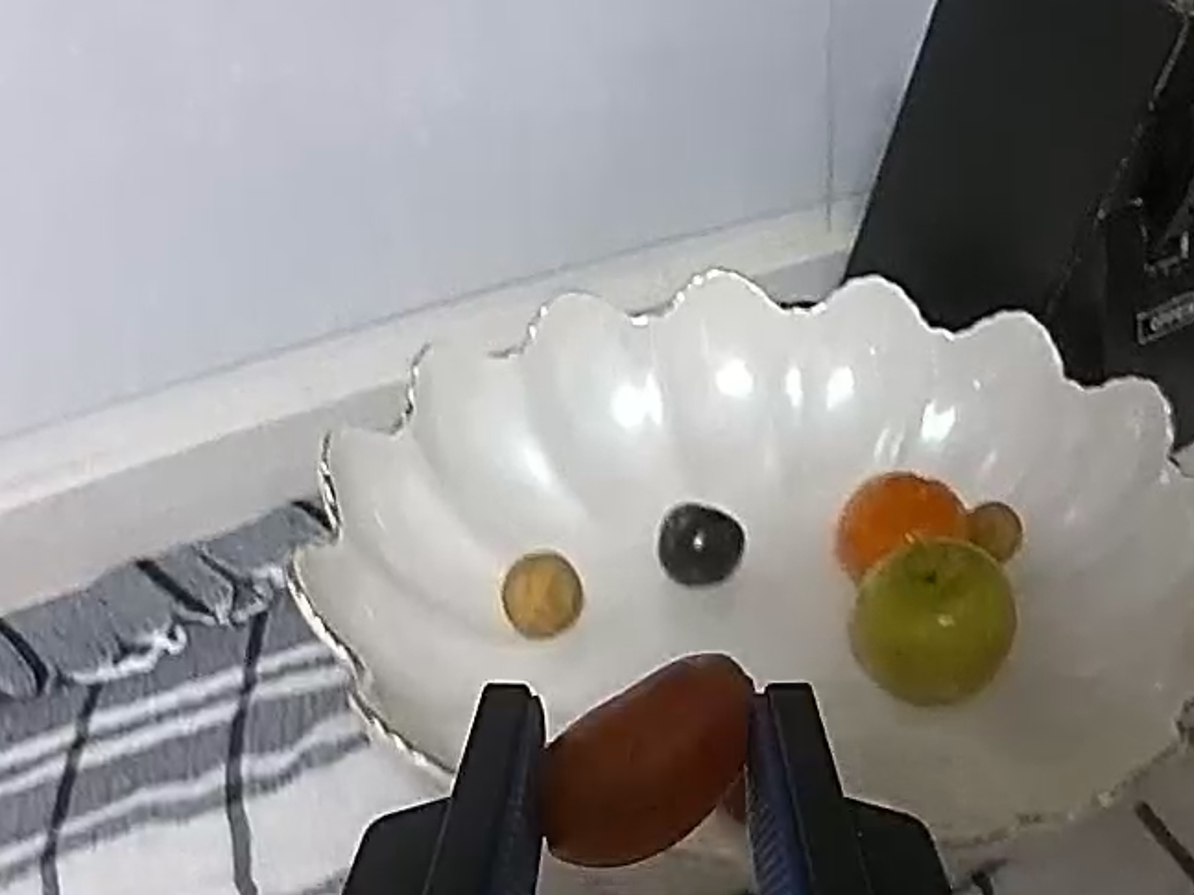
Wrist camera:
The width of the green apple @ x=938, y=602 is 1.9 in.
The green apple @ x=938, y=602 has a depth from the camera of 12.3 in.
The segment joining the white scalloped bowl @ x=744, y=401 and the green apple @ x=938, y=602 has a length of 5.8 in.
The scene depth at the white scalloped bowl @ x=744, y=401 is 17.4 in.
